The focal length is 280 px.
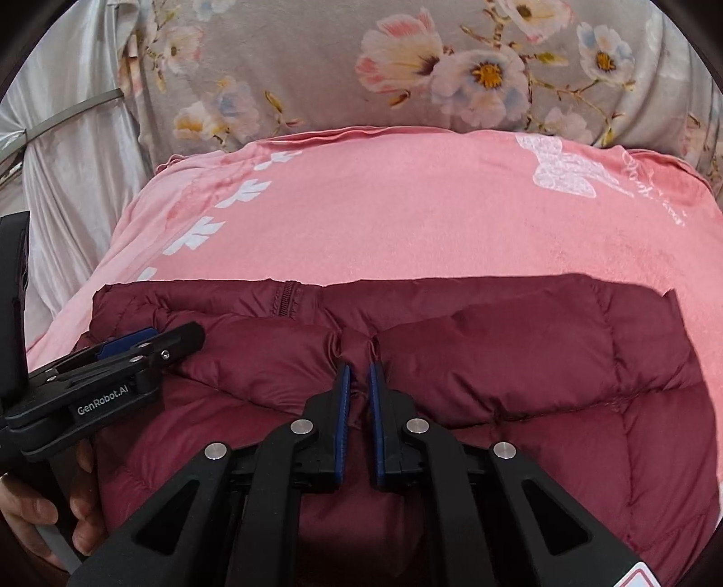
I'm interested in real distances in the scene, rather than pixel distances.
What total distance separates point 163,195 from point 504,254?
0.674 metres

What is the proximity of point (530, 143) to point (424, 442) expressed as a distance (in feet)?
1.947

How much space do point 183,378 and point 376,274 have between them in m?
0.171

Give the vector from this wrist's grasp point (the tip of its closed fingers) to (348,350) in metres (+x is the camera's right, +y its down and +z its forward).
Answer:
(-0.008, -0.014, 0.001)

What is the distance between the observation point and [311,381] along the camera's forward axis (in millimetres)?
123

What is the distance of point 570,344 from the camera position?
0.332 feet

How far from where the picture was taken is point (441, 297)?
0.146 meters

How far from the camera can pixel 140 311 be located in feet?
0.585

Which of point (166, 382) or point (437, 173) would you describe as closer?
point (166, 382)

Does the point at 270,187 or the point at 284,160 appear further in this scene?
the point at 284,160

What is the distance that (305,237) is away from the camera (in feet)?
1.027

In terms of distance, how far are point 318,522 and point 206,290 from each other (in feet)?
0.558

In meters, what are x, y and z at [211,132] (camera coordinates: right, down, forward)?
(-0.419, -0.471, 0.581)

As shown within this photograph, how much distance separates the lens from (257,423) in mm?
112

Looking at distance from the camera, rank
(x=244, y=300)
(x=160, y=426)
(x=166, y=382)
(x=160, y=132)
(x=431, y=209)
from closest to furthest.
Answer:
1. (x=160, y=426)
2. (x=166, y=382)
3. (x=244, y=300)
4. (x=431, y=209)
5. (x=160, y=132)

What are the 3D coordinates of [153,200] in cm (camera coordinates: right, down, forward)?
(-49.4, -24.1, 48.7)

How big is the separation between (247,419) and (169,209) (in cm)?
58.2

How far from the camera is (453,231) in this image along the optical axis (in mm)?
265

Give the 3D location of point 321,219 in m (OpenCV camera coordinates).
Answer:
(-0.052, -0.105, 0.337)

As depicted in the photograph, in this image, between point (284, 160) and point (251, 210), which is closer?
point (251, 210)

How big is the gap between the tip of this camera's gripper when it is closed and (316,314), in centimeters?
4.9

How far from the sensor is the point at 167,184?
51.4 centimetres

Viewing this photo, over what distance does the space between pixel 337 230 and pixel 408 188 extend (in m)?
0.123

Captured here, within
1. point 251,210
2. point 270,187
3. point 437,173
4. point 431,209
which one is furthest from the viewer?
point 270,187

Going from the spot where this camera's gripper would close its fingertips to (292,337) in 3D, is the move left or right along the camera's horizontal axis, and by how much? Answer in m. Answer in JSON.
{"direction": "left", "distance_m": 0.037}

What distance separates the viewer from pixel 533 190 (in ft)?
0.997

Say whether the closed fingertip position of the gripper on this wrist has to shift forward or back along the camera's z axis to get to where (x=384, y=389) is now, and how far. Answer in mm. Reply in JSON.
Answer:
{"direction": "back", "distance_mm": 32}
